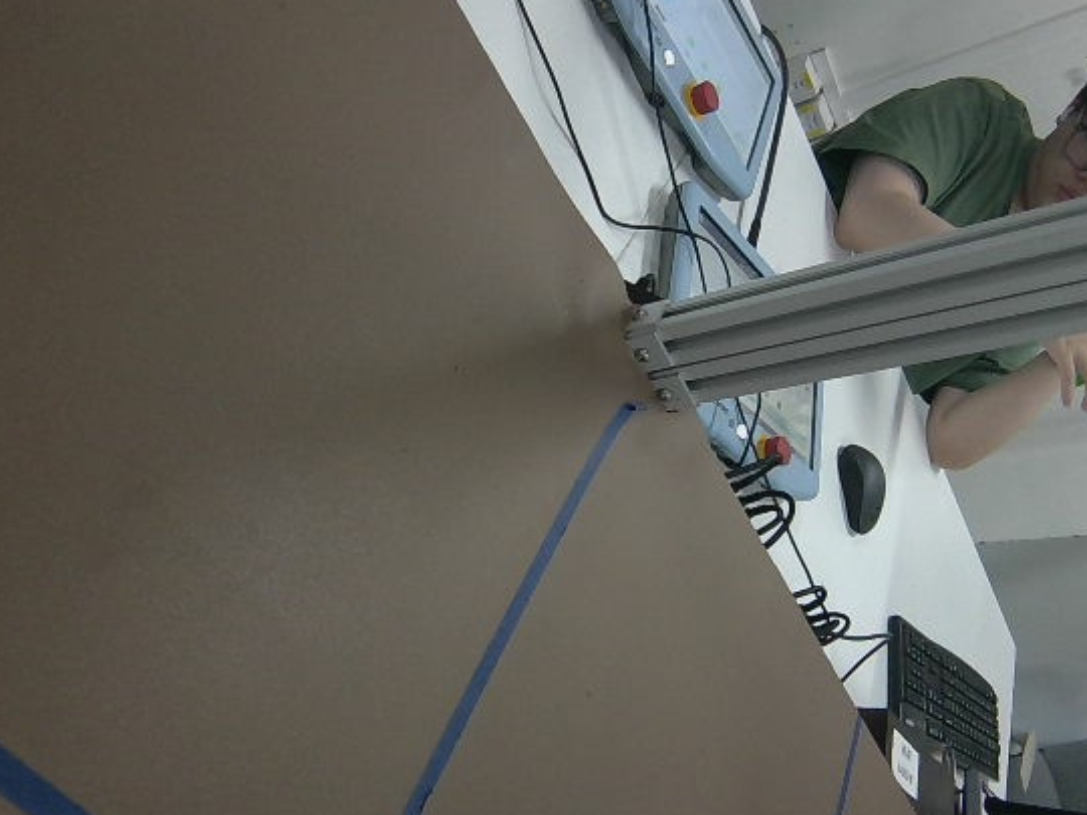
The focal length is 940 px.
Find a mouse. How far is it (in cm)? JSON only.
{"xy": [862, 471], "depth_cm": 111.1}
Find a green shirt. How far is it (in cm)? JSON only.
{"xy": [959, 129], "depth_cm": 125.7}
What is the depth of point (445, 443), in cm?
44.2
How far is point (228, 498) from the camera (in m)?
0.346
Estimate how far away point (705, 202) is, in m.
0.865
